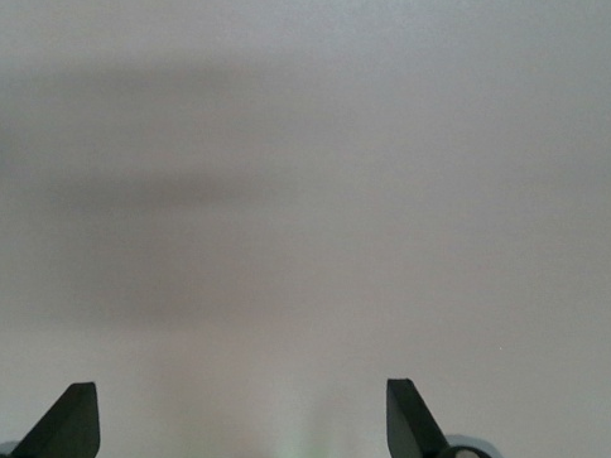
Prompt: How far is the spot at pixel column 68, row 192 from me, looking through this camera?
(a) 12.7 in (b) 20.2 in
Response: b

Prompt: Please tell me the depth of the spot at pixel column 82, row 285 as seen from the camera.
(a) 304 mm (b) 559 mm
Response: b

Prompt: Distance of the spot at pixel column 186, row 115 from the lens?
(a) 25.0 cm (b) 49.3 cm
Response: b

